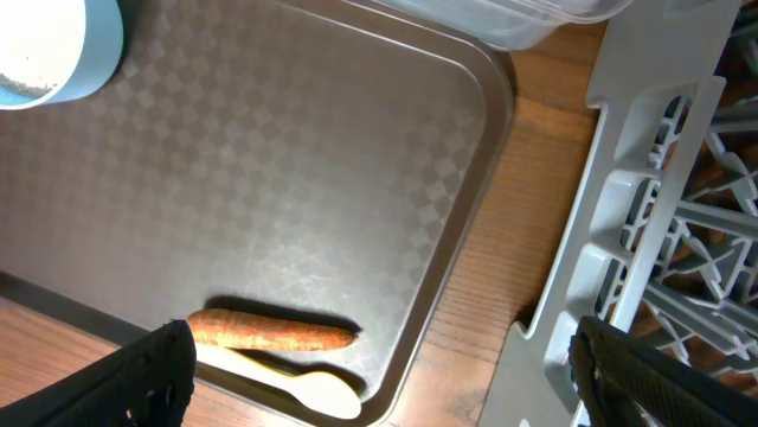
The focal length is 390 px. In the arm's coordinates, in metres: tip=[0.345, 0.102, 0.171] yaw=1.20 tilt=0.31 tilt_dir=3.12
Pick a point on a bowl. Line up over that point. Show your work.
Bowl: pixel (90, 23)
Where the gripper would land: (405, 226)
Error right in the image: about -0.190 m
Error up in the image: about 0.129 m
Image right, in the arm's axes = (cos(yaw), sin(yaw)) = (cos(1.20), sin(1.20)) = (0.362, 0.932)
Image up, in the arm's axes = (-sin(yaw), cos(yaw)) = (-0.932, 0.362)
Move = error right * image right + error up * image up = -0.190 * (0.362, 0.932) + 0.129 * (-0.932, 0.362) = (-0.189, -0.130) m
Target = tip + move = (0.345, 0.102) + (-0.189, -0.130) = (0.156, -0.028) m
Length of the move = sqrt((-0.189)^2 + (-0.130)^2) = 0.229 m
Already lined up (within 0.02 m)? 0.229 >= 0.02, so no
